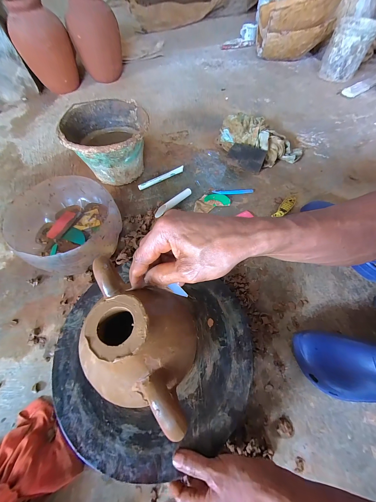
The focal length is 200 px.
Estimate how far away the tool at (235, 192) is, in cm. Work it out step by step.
Opposite edges: (211, 193), (253, 190)
Real size parallel to the image plane ≈ 13.8 cm
Size in pixels = √((253 - 211)² + (193 - 190)²) = 42 px
Depth = focal length · real size / size in pixels = 200 · 13.8 / 42 = 65.7 cm
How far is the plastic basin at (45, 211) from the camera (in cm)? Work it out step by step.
Opposite edges: (2, 225), (121, 225)
Real size parallel to the image plane ≈ 31.2 cm
Size in pixels = 121 - 2 = 119 px
Depth = focal length · real size / size in pixels = 200 · 31.2 / 119 = 52.4 cm
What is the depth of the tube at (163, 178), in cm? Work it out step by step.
Opposite edges: (138, 188), (183, 168)
Real size parallel to the image plane ≈ 17.1 cm
Size in pixels = √((183 - 138)² + (188 - 168)²) = 49 px
Depth = focal length · real size / size in pixels = 200 · 17.1 / 49 = 69.8 cm
